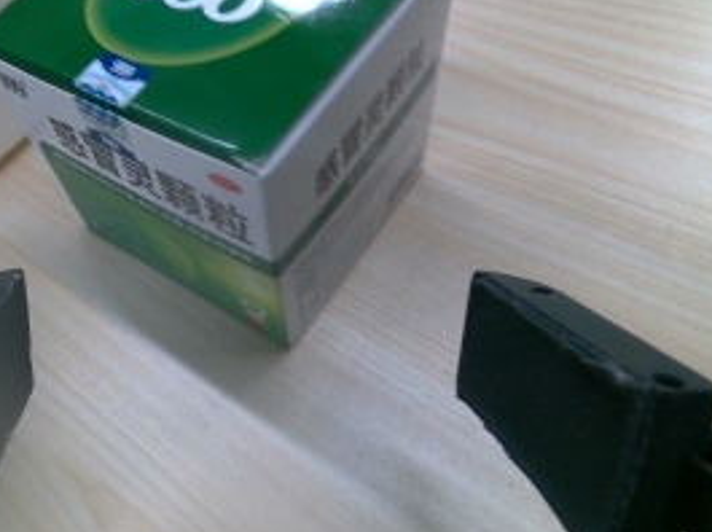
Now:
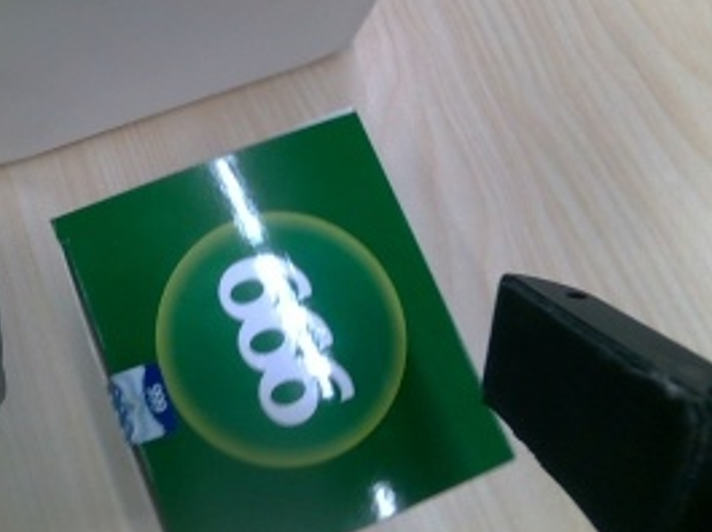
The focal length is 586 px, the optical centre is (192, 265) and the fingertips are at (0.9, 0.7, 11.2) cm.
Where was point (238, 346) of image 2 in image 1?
[169, 5]
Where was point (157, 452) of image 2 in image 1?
[148, 96]
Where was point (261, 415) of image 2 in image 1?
[221, 23]
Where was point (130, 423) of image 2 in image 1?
[110, 97]
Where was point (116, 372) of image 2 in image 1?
[77, 74]
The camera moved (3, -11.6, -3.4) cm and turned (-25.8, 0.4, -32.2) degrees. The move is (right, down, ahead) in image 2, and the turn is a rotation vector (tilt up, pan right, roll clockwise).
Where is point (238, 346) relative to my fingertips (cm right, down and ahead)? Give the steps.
Match in image 1: (169, 5)
Lens distortion: small
Corrected for the turn = (169, 5) rotated by (25.8, -0.4, 32.2) degrees = (446, -364)
Shift in y = -364 − 346 = -710 px
Pixels from centre = -364 − 265 = -629 px
Depth = (focal length × move down − pixels from centre × move ahead) ÷ shift = (586 × (-11.6) − (-629) × (-3.4)) ÷ (-710) = (-6797.6 − 2138.6) ÷ (-710) = -8936.2 ÷ (-710) = 12.6 cm
Right of the camera = (x − centre x) × depth ÷ focal length = (238 − 192) × 12.6 ÷ 586 = 1.0 cm
Down from the camera = (y − centre y) × depth ÷ focal length = (346 − 265) × 12.6 ÷ 586 = 1.7 cm
From the fingertips = (right, down, depth) − fingertips = (1.0, 1.7, 12.6) − (0.9, 0.7, 11.2) = (0.1, 1.0, 1.4) cm
If I closed now, would that point be between the fingertips? maybe
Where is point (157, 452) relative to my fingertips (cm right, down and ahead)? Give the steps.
Match in image 1: (148, 96)
Lens distortion: small
Corrected for the turn = (148, 96) rotated by (25.8, -0.4, 32.2) degrees = (343, -241)
Shift in y = -241 − 452 = -693 px
Pixels from centre = -241 − 265 = -506 px
Depth = (focal length × move down − pixels from centre × move ahead) ÷ shift = (586 × (-11.6) − (-506) × (-3.4)) ÷ (-693) = (-6797.6 − 1720.4) ÷ (-693) = -8518 ÷ (-693) = 12.3 cm
Right of the camera = (x − centre x) × depth ÷ focal length = (157 − 192) × 12.3 ÷ 586 = -0.7 cm
Down from the camera = (y − centre y) × depth ÷ focal length = (452 − 265) × 12.3 ÷ 586 = 3.9 cm
From the fingertips = (right, down, depth) − fingertips = (-0.7, 3.9, 12.3) − (0.9, 0.7, 11.2) = (-1.6, 3.2, 1.1) cm
If I closed now, would that point be between the fingertips? no
